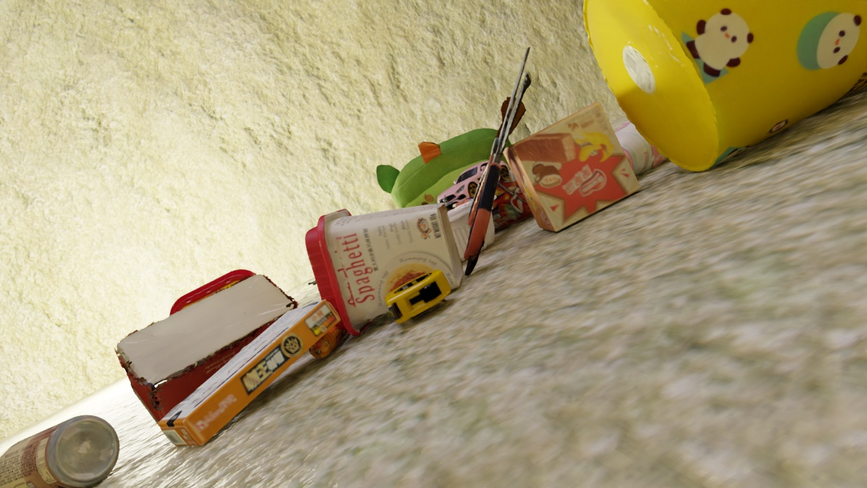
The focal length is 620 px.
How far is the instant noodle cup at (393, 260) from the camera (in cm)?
59.6
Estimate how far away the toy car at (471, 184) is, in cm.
77.1
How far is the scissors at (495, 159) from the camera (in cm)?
60.8
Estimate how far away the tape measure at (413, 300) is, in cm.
51.9
